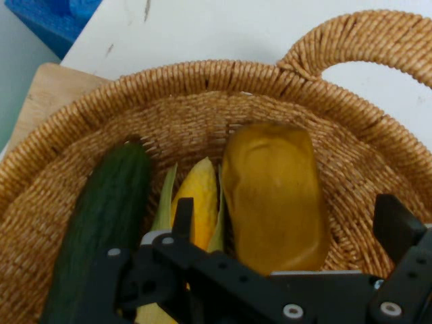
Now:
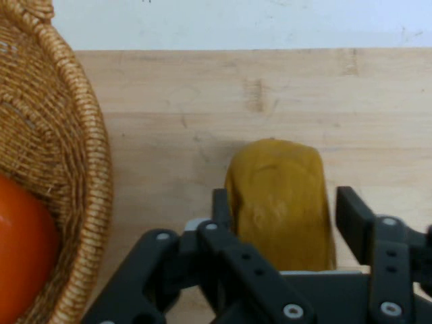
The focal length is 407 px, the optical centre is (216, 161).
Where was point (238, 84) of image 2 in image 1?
out of view
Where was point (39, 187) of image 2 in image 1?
hidden
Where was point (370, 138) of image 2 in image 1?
out of view
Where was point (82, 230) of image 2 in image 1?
out of view
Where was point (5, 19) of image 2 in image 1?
[384, 158]
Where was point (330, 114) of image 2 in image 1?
out of view
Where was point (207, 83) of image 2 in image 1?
out of view
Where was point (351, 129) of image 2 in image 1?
out of view
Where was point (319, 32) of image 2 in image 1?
out of view
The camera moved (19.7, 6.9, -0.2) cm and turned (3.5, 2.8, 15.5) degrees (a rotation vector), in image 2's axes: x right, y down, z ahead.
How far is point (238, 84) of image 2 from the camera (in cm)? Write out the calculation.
Match in image 1: out of view, so can't triangulate
Depth ~ 27.7 cm
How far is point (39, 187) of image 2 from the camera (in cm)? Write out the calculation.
Match in image 1: hidden, so can't triangulate
Depth ~ 25.7 cm
